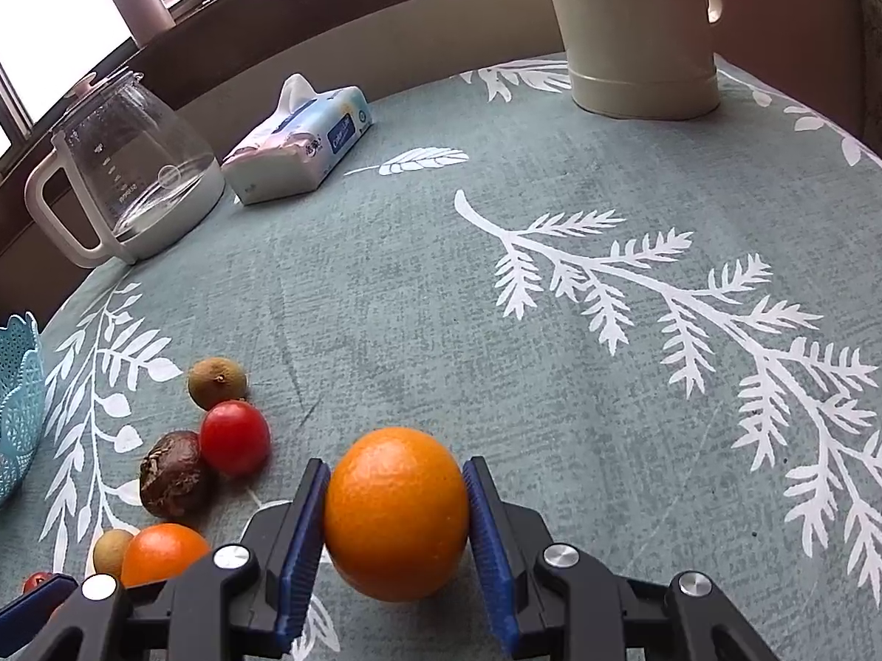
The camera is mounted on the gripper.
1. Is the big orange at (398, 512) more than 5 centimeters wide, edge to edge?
No
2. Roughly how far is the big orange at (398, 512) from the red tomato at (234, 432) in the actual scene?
9.6 centimeters
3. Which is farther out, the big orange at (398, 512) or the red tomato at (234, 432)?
The red tomato
